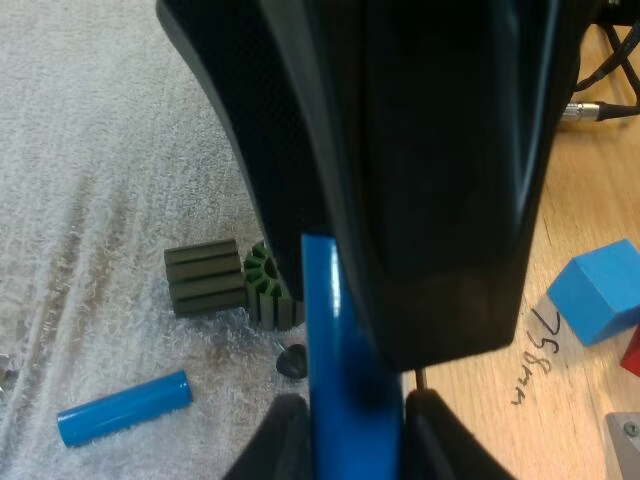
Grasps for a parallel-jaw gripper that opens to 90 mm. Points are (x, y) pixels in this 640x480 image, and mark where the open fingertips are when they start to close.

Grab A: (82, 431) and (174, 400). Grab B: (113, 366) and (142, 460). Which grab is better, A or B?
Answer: B

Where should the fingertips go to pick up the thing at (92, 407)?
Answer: [[121, 376], [137, 447]]

